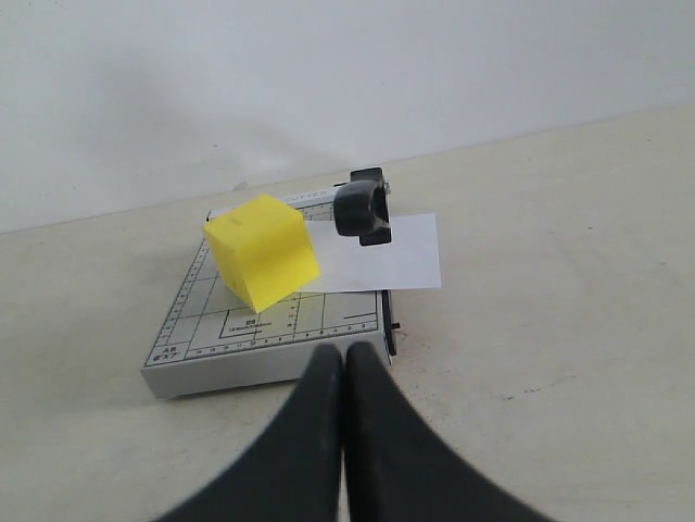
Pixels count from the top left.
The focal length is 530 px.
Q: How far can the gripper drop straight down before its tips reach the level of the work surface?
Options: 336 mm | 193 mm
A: 193 mm
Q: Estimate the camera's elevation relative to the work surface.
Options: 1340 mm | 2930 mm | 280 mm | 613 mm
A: 280 mm
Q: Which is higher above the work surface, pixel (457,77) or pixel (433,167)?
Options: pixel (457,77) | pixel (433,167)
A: pixel (457,77)
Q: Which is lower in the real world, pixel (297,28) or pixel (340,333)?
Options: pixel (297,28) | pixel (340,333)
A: pixel (340,333)
